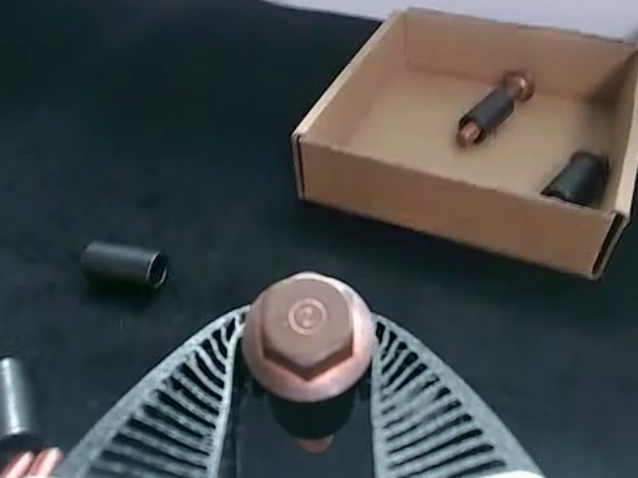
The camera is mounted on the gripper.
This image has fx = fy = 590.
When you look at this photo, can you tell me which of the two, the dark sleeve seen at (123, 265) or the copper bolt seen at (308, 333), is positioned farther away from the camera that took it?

the dark sleeve

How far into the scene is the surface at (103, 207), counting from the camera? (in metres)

0.315m

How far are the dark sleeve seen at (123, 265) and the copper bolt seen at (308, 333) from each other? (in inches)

6.9in

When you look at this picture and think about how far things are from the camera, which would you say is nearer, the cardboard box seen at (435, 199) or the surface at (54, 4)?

the cardboard box seen at (435, 199)

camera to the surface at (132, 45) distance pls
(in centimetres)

44.4cm

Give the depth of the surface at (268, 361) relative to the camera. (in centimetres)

11.2cm

